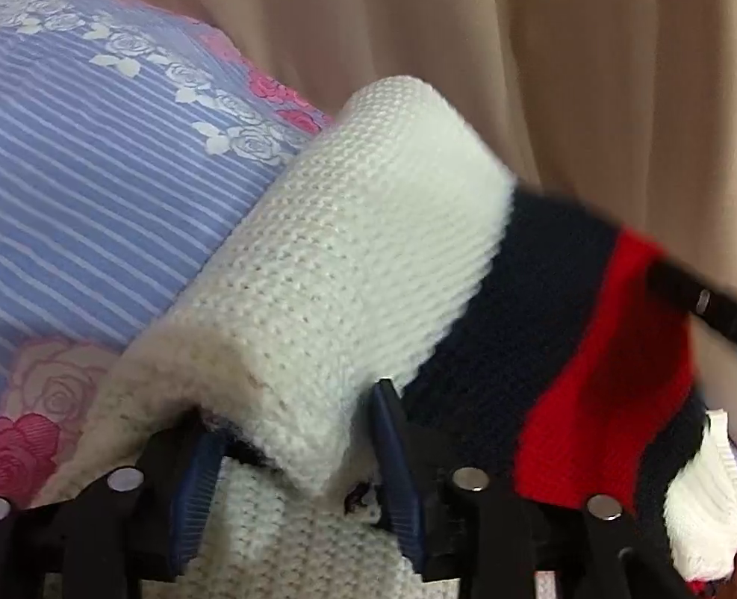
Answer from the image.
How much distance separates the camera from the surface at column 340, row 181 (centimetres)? roughly 13 cm
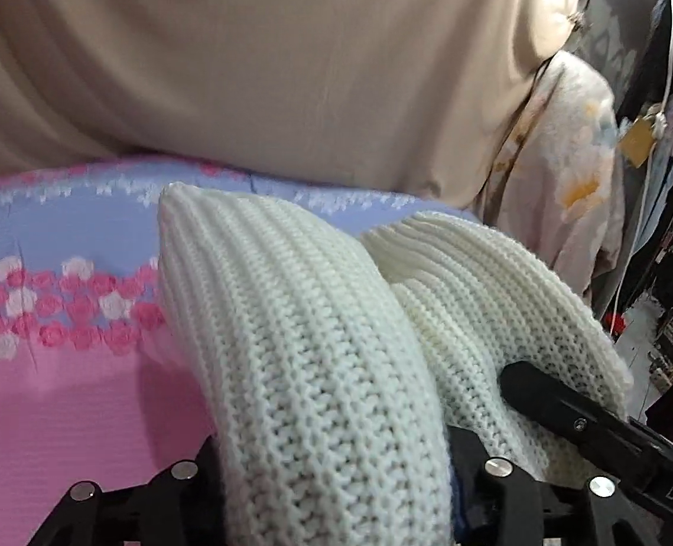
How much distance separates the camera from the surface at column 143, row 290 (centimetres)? roughly 35 cm
